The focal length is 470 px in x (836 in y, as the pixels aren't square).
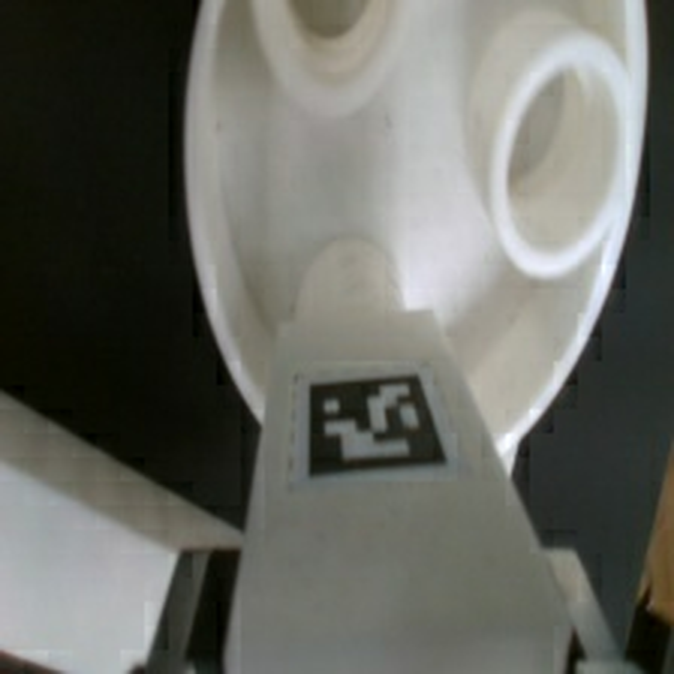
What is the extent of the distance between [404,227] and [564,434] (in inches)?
4.60

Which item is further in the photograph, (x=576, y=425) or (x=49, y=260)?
(x=576, y=425)

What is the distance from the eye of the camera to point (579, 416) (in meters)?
0.22

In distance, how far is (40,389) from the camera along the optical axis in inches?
4.67

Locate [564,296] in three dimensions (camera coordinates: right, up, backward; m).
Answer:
(0.073, 0.007, -0.157)

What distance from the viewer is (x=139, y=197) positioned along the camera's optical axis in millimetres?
126

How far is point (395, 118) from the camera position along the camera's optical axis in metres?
0.14

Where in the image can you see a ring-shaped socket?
[567, 157]

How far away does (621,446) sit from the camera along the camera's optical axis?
240mm

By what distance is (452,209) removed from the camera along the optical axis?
14.9cm

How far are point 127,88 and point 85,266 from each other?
28 millimetres

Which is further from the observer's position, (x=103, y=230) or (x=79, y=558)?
(x=103, y=230)

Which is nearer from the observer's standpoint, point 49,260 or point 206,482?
point 49,260

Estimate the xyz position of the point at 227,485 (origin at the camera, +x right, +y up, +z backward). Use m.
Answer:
(-0.035, -0.026, -0.143)

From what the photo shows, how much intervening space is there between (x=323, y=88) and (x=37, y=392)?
8.3cm

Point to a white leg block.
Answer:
(371,513)

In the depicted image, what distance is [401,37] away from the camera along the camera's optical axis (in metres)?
0.13

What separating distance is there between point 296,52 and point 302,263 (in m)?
0.04

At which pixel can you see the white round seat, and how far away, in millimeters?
[257, 182], 130 millimeters

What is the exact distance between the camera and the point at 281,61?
0.12 m
